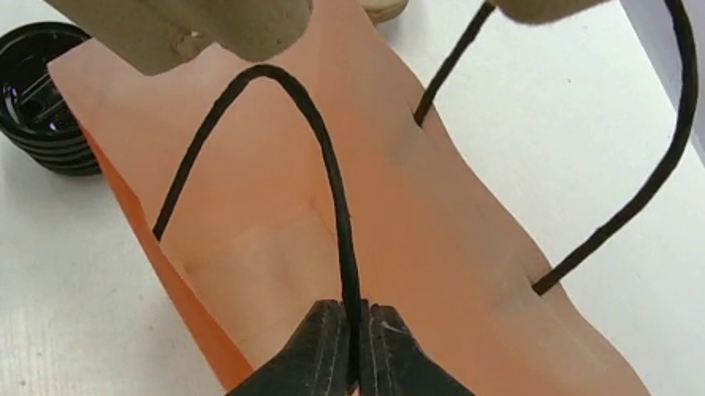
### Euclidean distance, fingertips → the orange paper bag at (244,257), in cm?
Approximately 32.8 cm.

